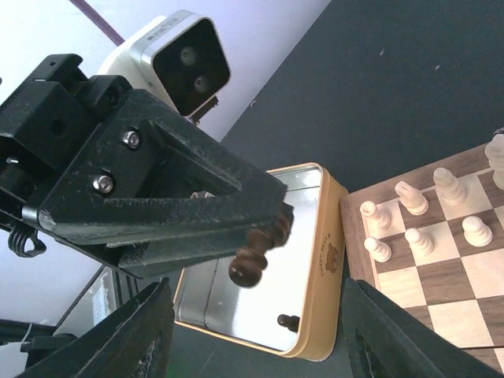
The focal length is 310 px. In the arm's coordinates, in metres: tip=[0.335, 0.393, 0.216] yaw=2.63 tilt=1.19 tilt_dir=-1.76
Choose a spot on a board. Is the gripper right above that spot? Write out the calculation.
Board: pixel (450, 287)
Going straight down, the gripper lands at: (433, 363)
Error right in the image ~ 0.031 m
Error up in the image ~ 0.043 m
Image right, in the arm's axes = (cos(yaw), sin(yaw)) = (cos(2.63), sin(2.63)) = (-0.872, 0.490)
Image up, in the arm's axes = (-sin(yaw), cos(yaw)) = (-0.490, -0.872)
Move = error right * image right + error up * image up = 0.031 * (-0.872, 0.490) + 0.043 * (-0.490, -0.872) = (-0.048, -0.022) m
Target = tip + move = (0.335, 0.393) + (-0.048, -0.022) = (0.287, 0.371) m
Length of the move = sqrt((-0.048)**2 + (-0.022)**2) = 0.053 m
Lined up (within 0.02 m)? 0.053 >= 0.02, so no
